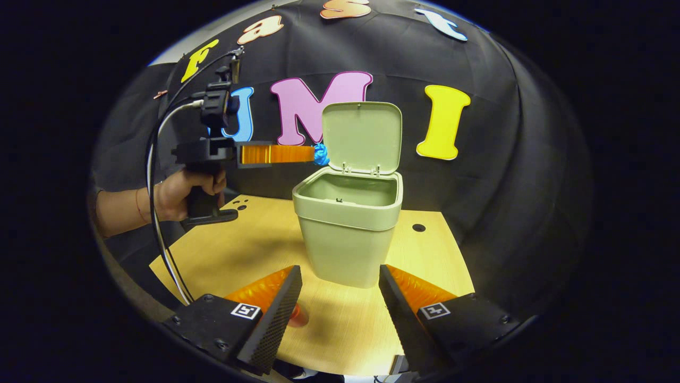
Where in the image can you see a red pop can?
[298,315]

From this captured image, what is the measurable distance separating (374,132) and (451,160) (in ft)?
1.14

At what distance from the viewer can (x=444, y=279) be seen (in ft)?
1.26

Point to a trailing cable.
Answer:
[157, 230]

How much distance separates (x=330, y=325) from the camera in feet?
0.96

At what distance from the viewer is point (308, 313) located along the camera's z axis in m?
0.32

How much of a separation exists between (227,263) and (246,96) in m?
0.69

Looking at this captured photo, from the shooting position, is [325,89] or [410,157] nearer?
[325,89]

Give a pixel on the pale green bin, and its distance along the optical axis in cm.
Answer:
(348, 226), 28.8 cm

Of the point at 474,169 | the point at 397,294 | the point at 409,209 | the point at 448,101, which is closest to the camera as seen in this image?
the point at 397,294

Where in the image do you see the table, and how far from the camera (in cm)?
(249, 250), 53.0 cm

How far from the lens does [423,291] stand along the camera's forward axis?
9.1 centimetres

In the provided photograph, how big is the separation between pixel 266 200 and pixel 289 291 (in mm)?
816

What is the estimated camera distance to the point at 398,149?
36.9cm

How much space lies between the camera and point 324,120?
1.237ft

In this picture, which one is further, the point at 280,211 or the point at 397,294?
the point at 280,211

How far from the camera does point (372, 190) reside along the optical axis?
1.494ft

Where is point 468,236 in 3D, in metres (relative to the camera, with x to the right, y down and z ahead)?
(0.648, 0.226, 0.670)

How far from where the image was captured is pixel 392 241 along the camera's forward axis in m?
0.57

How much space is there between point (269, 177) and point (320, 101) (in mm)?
446

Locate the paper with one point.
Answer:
[321, 155]

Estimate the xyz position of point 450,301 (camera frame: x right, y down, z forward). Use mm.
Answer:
(63, 68, 65)
